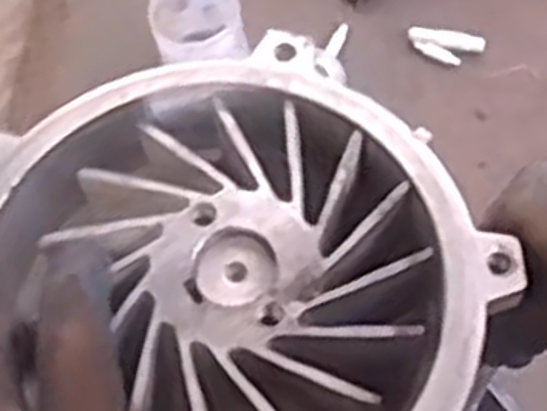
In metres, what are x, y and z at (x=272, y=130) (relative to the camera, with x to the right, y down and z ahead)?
(0.000, -0.030, 0.442)

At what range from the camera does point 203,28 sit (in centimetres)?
101.5

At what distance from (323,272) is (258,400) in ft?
0.165

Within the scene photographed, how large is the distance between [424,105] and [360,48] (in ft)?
0.270

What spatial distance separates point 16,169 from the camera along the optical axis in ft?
1.437

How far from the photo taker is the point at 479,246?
0.408 metres

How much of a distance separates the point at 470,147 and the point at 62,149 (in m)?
0.579

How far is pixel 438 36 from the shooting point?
1005 mm

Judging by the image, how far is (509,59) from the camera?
3.289 feet

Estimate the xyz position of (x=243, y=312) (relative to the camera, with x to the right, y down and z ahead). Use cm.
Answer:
(-1.0, 3.8, 40.3)

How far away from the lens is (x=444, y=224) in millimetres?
408

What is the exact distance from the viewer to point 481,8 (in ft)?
3.382

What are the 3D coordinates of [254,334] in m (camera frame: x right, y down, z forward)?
(-0.006, 0.045, 0.398)

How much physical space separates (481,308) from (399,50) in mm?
638

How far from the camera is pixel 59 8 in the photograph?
41.84 inches

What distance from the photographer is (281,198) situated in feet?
1.385
